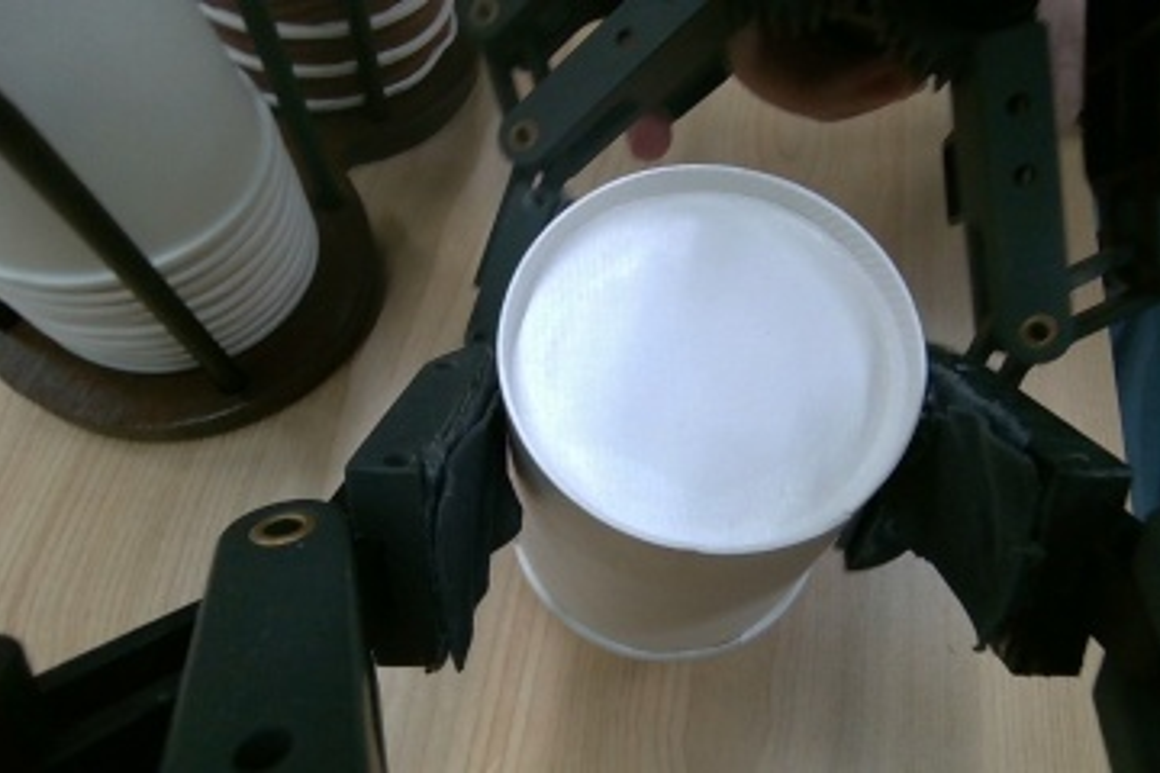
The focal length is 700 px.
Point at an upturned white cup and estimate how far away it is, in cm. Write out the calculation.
Location: (713, 372)
Edges: (509, 427), (923, 388)
Apparent size = √((923 − 509)² + (427 − 388)²) = 416 px
Actual size ≈ 5.0 cm
Distance = focal length × actual size ÷ apparent size = 700 × 5.0 ÷ 416 = 8.4 cm
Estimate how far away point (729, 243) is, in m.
0.093
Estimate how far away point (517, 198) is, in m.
0.125
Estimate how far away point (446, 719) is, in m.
0.175
